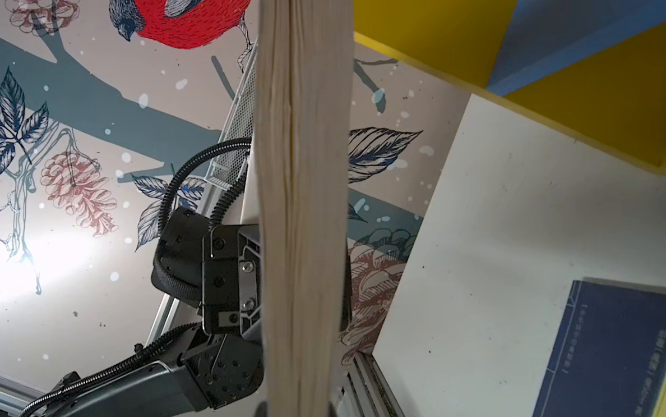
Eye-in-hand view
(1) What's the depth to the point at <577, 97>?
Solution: The camera is 275 mm from the point at <577, 97>.
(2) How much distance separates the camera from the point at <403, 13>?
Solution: Maybe 253 mm.
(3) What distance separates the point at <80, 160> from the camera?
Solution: It's roughly 659 mm from the lens.
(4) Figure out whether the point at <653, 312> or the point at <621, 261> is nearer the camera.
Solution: the point at <653, 312>
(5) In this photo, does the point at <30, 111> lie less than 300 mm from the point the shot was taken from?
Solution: no
